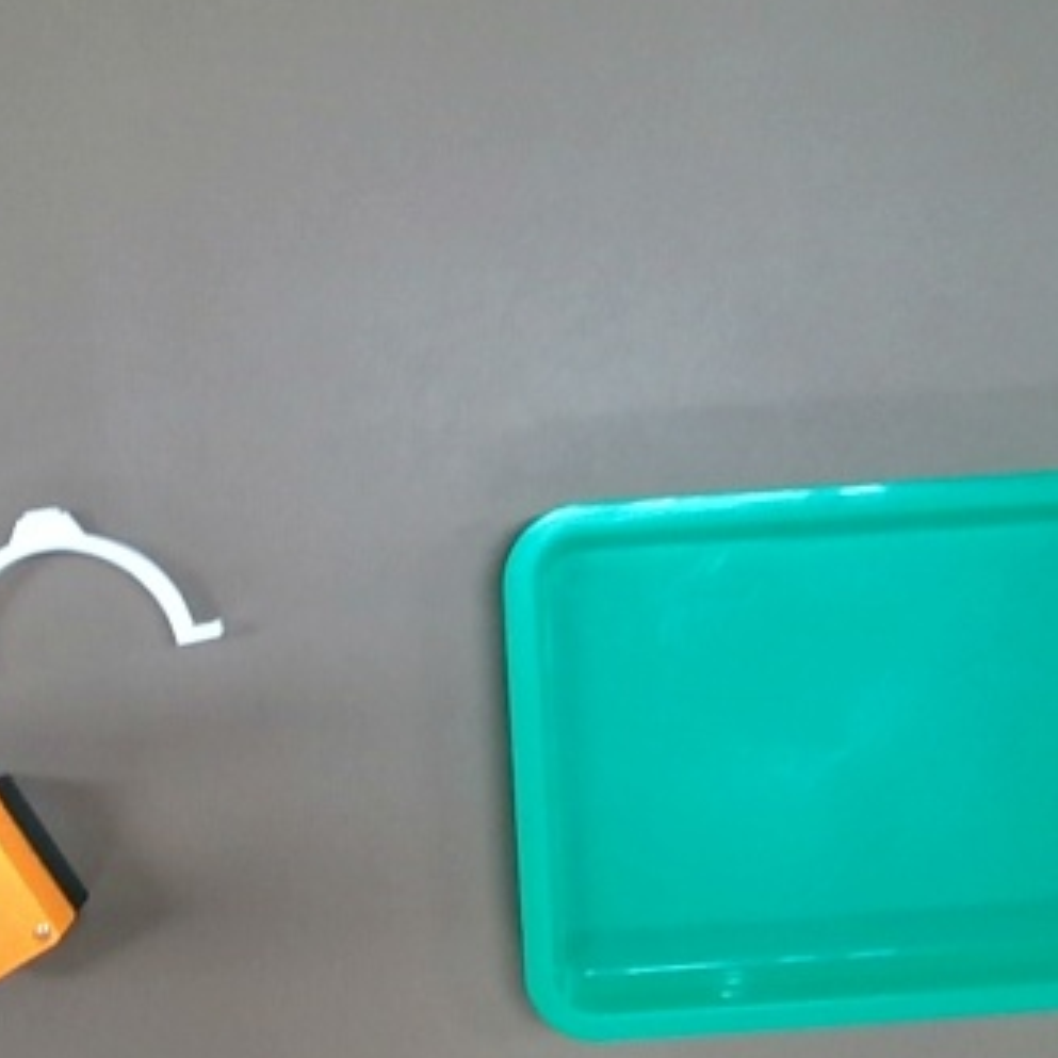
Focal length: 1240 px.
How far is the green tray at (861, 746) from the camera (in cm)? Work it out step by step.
Real span ≈ 25.9 cm
Edge pixels: (850, 487), (883, 1017)
Span in the image = √((883 − 850)² + (1017 − 487)²) = 531 px
Distance from the camera = focal length × real span ÷ span in the image = 1240 × 25.9 ÷ 531 = 60.5 cm
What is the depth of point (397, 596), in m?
0.605
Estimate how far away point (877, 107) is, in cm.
56.9
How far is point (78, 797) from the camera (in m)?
0.621
